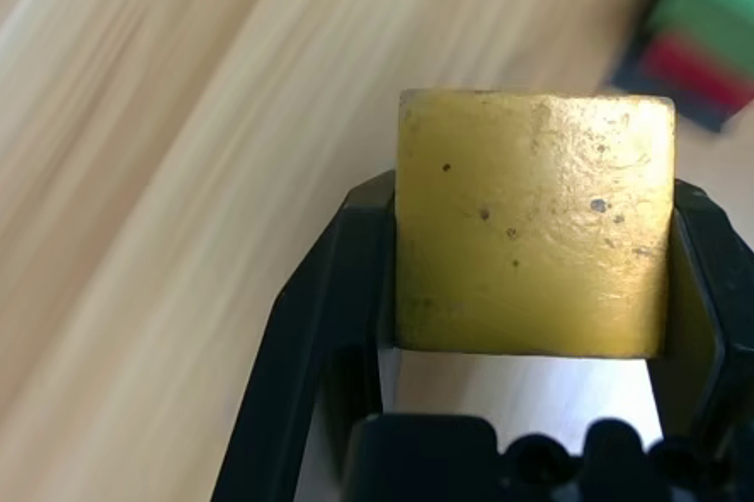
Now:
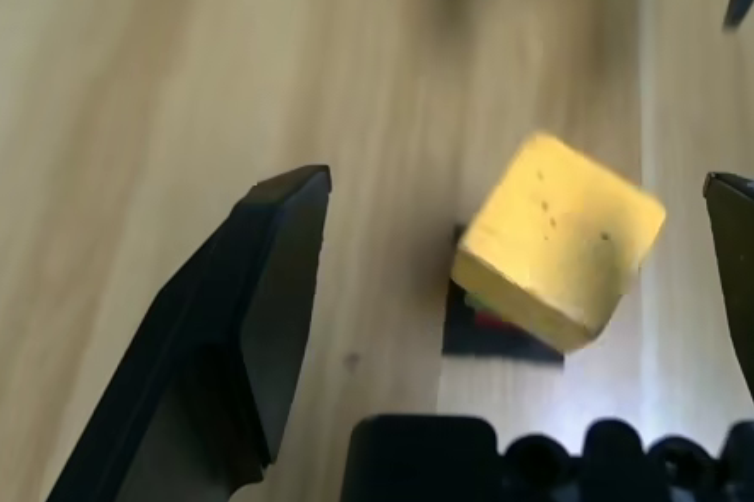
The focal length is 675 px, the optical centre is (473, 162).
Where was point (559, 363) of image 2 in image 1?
[718, 134]
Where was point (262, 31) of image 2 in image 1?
out of view
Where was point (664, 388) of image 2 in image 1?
out of view
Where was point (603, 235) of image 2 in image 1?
moved
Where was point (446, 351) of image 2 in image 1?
[604, 83]
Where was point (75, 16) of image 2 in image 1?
out of view
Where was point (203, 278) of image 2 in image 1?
on the gripper
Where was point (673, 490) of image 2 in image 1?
on the gripper
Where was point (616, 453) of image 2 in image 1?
on the gripper
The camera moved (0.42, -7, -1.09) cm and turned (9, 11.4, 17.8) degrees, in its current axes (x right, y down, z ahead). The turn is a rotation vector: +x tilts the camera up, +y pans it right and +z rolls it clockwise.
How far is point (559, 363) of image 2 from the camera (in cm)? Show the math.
In image 1: (718, 134)
Lens distortion: small
Without the rotation = (718, 134) rotated by (-9, -11.4, -17.8) degrees = (573, 188)
Disparity in y = 188 - 363 = -175 px
Pixels from centre = 188 - 162 = 26 px
Depth = (focal length * move down - pixels from centre * move ahead) / disparity = (675 * (-7) - 26 * (-1.09)) / (-175) = (-4725 - (-28.34)) / (-175) = -4696.66 / (-175) = 26.8 cm
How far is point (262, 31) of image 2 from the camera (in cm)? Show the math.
In image 1: out of view, so can't triangulate
Depth by eye ≈ 31.3 cm
